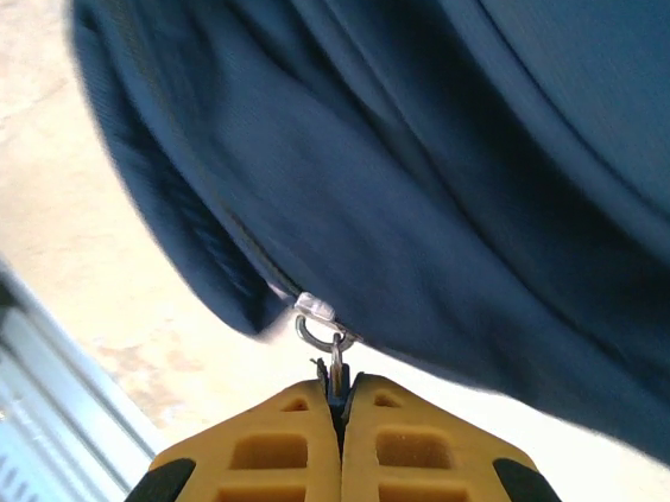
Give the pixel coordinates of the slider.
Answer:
(314, 305)

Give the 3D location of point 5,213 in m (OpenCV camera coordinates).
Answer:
(-0.185, -0.021, 0.262)

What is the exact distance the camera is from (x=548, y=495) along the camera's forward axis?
56 mm

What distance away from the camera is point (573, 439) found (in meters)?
0.148

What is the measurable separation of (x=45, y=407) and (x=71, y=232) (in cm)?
10.7

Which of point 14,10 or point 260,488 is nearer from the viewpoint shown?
point 260,488

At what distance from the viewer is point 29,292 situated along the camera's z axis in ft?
0.857

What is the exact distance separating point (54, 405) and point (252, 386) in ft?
0.458

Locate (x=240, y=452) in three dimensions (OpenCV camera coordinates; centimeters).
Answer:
(-1.4, 3.0, 6.9)

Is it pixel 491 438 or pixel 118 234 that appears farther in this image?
pixel 118 234

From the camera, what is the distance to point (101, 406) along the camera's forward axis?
0.247m

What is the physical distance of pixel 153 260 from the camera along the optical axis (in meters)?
0.218

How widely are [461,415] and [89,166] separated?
0.203 meters

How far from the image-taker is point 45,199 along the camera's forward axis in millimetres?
245

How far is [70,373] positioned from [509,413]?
0.225m

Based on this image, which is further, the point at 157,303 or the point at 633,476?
the point at 157,303

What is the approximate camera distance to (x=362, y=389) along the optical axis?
8.6cm

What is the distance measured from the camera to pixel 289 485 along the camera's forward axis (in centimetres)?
6.0
